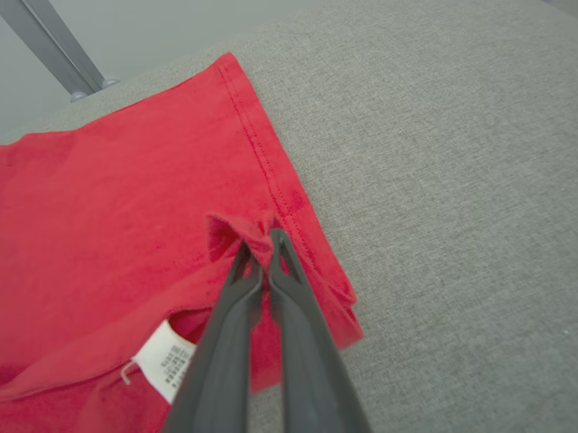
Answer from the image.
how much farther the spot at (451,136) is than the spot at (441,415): 2.5 inches
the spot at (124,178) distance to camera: 7.4 inches
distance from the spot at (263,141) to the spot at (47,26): 19.9 inches
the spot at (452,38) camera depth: 9.3 inches
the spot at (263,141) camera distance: 7.5 inches
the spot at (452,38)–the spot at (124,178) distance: 10.3 inches
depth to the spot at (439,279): 5.7 inches
